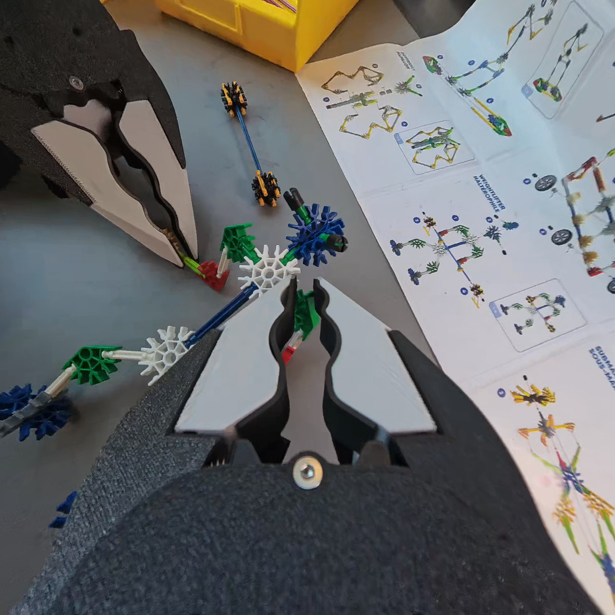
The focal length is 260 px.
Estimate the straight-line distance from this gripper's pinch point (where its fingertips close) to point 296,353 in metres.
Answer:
0.07

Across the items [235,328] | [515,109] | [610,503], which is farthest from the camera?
[515,109]

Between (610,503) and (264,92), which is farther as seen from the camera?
(264,92)

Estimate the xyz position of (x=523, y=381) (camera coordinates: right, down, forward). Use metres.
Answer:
(0.169, 0.058, 0.203)

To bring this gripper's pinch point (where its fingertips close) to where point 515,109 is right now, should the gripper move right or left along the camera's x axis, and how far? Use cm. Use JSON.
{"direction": "right", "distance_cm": 21.9}

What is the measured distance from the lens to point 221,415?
67mm

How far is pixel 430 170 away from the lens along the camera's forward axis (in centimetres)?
26.0

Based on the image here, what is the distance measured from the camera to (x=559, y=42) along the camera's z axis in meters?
0.23

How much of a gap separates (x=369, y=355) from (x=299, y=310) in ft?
0.24

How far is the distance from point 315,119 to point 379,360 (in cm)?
28.7

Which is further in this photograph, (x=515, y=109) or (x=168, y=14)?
(x=168, y=14)

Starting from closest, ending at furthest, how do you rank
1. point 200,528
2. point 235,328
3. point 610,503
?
1. point 200,528
2. point 235,328
3. point 610,503

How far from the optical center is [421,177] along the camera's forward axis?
257 mm

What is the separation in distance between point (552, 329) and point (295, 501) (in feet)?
0.88

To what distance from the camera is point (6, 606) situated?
149 millimetres

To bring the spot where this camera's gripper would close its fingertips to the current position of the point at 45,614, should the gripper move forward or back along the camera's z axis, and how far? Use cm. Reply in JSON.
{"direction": "back", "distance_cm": 11.5}

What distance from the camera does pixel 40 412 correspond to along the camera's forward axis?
6.27 inches

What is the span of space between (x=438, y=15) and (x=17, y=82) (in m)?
0.46

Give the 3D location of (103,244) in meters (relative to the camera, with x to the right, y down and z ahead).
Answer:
(-0.172, -0.053, 0.217)

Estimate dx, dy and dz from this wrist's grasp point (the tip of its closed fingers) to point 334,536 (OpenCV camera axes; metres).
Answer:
(0.005, 0.053, -0.109)

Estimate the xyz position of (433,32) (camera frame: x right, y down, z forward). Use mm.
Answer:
(159, -347, 326)

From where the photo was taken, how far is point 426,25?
329mm

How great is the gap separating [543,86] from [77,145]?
0.40 m

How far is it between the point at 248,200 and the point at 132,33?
117mm

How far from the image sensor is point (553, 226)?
0.798ft

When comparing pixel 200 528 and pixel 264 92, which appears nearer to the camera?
pixel 200 528

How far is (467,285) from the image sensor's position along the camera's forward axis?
8.86 inches
